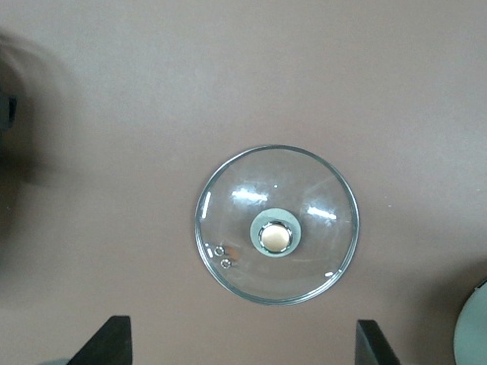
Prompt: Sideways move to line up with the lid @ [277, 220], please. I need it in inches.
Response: Right 0.9 inches

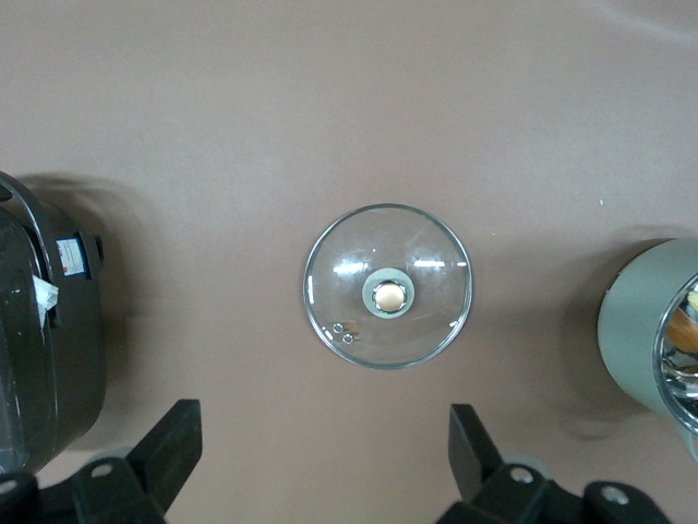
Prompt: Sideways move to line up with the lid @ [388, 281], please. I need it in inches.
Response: Right 2.3 inches

